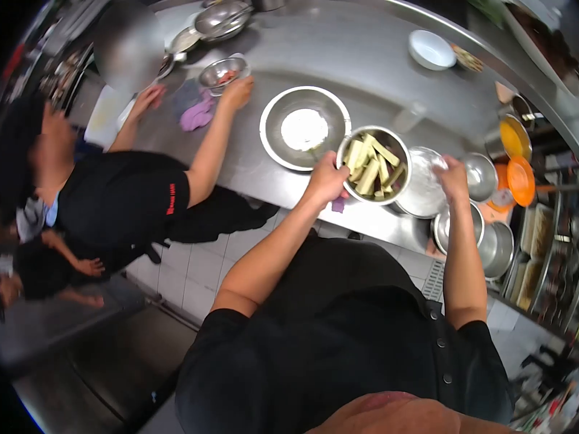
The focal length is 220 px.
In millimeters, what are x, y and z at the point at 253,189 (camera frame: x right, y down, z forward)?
(-116, -88, 702)

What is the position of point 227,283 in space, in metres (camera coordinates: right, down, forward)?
(-0.121, 0.127, 0.403)

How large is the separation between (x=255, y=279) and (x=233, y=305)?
61mm

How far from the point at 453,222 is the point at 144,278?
242.7 cm

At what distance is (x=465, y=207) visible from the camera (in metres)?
0.357

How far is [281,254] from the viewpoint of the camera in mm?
391

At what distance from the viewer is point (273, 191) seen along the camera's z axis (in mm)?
693

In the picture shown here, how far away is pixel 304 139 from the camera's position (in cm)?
63.3

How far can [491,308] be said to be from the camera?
1.443m

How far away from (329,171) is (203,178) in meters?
0.295

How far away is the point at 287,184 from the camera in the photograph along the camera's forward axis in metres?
0.688

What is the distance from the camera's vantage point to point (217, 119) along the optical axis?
0.535m

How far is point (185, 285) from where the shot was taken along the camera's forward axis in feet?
5.865

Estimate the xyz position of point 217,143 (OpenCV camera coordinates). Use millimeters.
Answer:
(-188, -187, 532)

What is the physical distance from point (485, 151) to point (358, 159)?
1.961 feet

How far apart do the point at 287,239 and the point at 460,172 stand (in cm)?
40.4

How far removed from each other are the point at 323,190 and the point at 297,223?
77 mm

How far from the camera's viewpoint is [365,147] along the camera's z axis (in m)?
0.445
